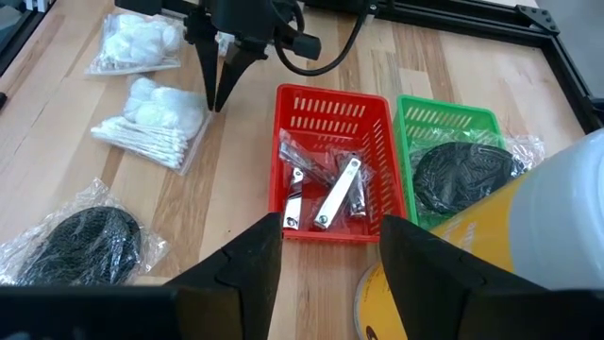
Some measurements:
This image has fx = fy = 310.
Input: What forward distance along the approach axis separates the fingertips from the green tray at (422, 113) in meters? Just the number.
Output: 0.239
Input: How far into the scene is the red tray at (327, 118), counting from the camera in meters? Just the number.
Output: 0.331
Input: So is the green tray at (422, 113) left of the fingers, or right of them?
Output: right
